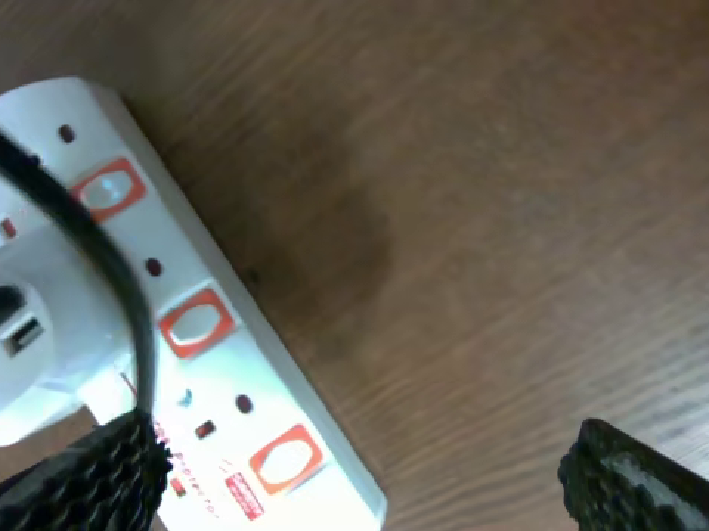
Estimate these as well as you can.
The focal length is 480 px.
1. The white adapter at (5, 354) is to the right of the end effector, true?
No
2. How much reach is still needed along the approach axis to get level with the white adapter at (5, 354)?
4 centimetres
